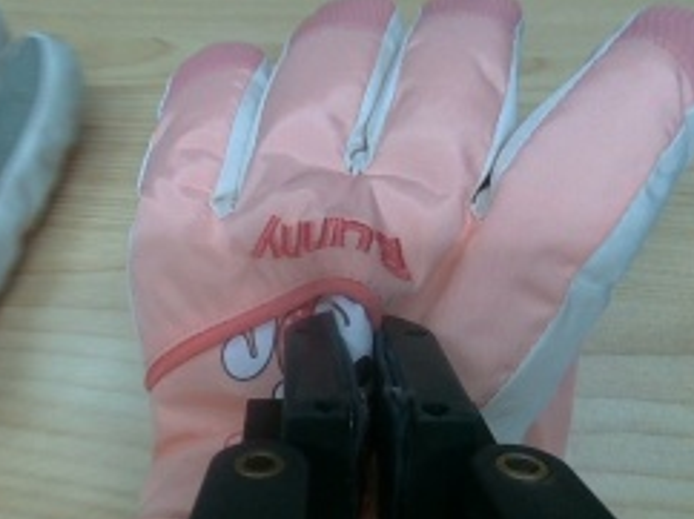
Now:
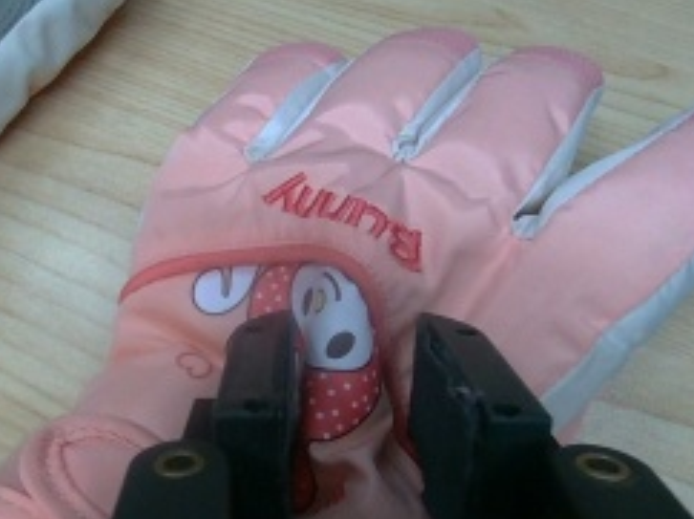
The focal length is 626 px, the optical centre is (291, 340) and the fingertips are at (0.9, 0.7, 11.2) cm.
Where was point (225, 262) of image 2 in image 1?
[244, 325]
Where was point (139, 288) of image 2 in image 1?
[165, 374]
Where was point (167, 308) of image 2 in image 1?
[203, 386]
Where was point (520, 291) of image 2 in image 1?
[488, 263]
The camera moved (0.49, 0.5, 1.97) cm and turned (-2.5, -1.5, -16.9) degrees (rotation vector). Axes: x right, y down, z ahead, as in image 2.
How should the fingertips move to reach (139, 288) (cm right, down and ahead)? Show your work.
Same point in image 1: (165, 374)
Lens distortion: small
With the camera's turn undone = (165, 374) rotated by (2.5, 1.5, 16.9) degrees = (181, 311)
Parallax in x = 181 - 139 = 42 px
Pixels from centre = 181 - 291 = -110 px
Depth = (focal length * move right - pixels from centre * move ahead) / parallax = (626 * 0.49 - (-110) * 1.97) / 42 = (306.74 - (-216.7)) / 42 = 523.44 / 42 = 12.5 cm
Right of the camera = (x - centre x) * depth / focal length = (139 - 291) * 12.5 / 626 = -3.0 cm
Down from the camera = (y - centre y) * depth / focal length = (288 - 340) * 12.5 / 626 = -1.0 cm
From the fingertips = (right, down, depth) - fingertips = (-3.0, -1.0, 12.5) - (0.9, 0.7, 11.2) = (-3.9, -1.7, 1.3) cm
Between the fingers? no
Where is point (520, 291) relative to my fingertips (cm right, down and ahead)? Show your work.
Same point in image 1: (488, 263)
Lens distortion: small
With the camera's turn undone = (488, 263) rotated by (2.5, 1.5, 16.9) degrees = (525, 299)
Parallax in y = 299 - 291 = 8 px, too small to triangulate
Depth by eye: about 11.3 cm
Right of the camera = (x - centre x) * depth / focal length = (520 - 291) * 11.3 / 626 = 4.1 cm
Down from the camera = (y - centre y) * depth / focal length = (291 - 340) * 11.3 / 626 = -0.9 cm
From the fingertips = (right, down, depth) - fingertips = (4.1, -0.9, 11.3) - (0.9, 0.7, 11.2) = (3.2, -1.6, 0.1) cm
Between the fingers? maybe
